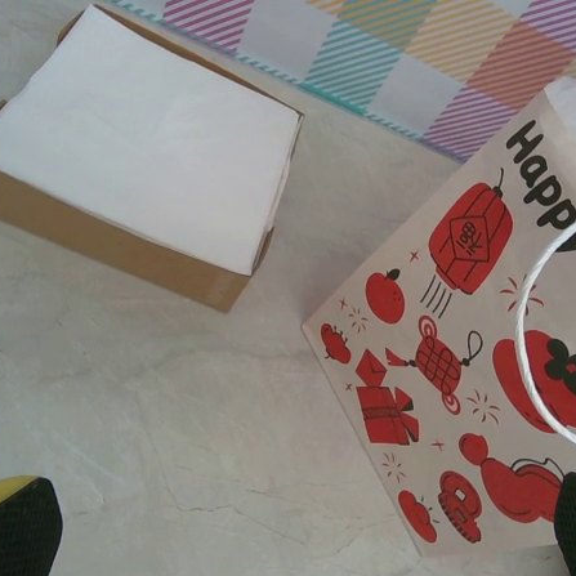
Is the white-topped cardboard box at pixel (137, 155) too wide for gripper fingers that max out at 10 cm? Write 1 for yes and 0 for no.
Answer:
1
which direction does the white-topped cardboard box at pixel (137, 155) have to move sideways to be centered in the pic?
Answer:
Right
